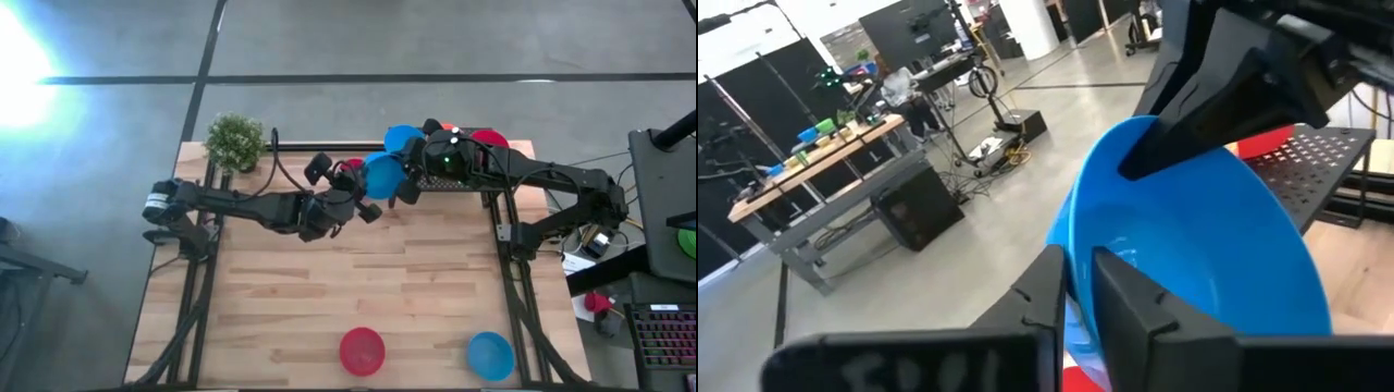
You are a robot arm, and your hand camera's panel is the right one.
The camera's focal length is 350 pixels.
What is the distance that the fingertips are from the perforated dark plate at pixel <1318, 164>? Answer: Roughly 378 mm.
